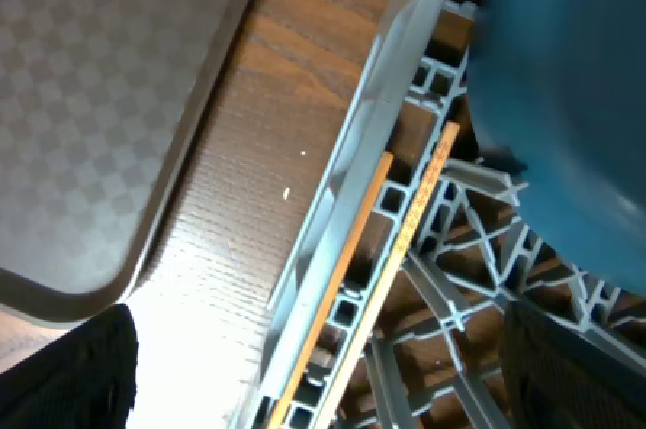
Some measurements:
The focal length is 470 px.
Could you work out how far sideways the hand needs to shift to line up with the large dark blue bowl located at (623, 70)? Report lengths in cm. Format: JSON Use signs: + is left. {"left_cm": -10.9}
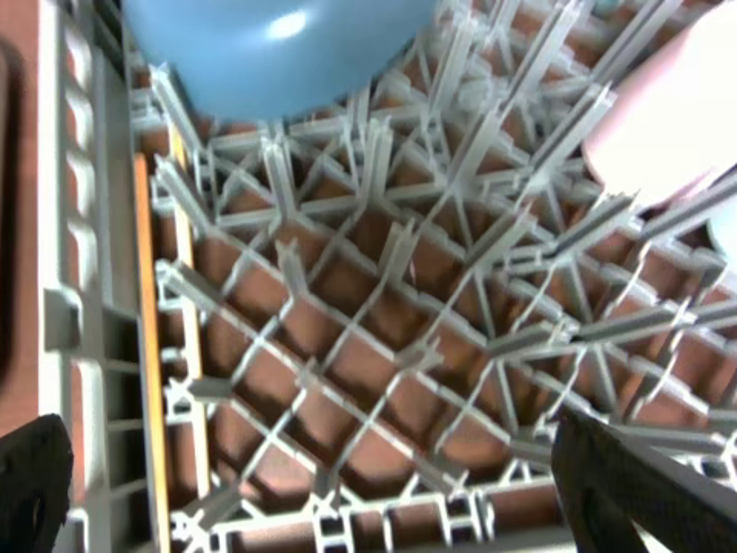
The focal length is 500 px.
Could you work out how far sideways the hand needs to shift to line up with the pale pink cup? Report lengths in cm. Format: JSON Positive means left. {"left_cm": -18.5}
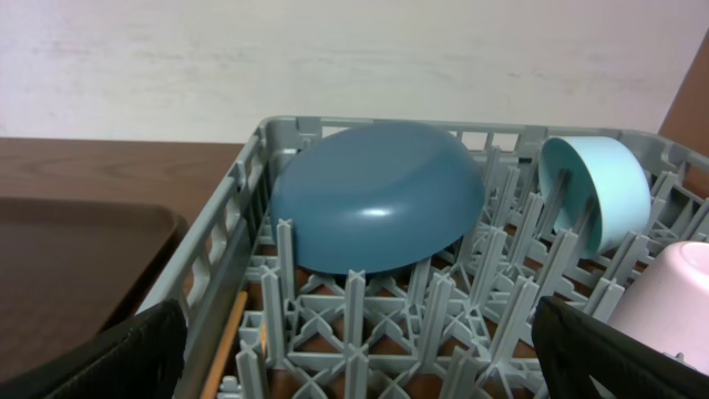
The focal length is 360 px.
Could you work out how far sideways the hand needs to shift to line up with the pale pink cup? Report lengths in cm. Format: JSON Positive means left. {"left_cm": -18.9}
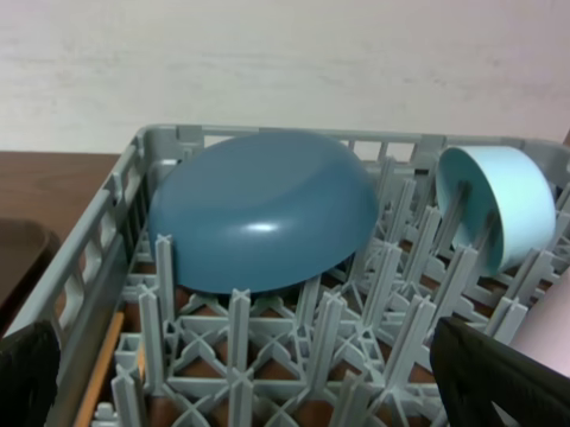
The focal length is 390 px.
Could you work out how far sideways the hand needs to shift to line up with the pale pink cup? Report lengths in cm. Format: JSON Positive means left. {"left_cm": -18.9}
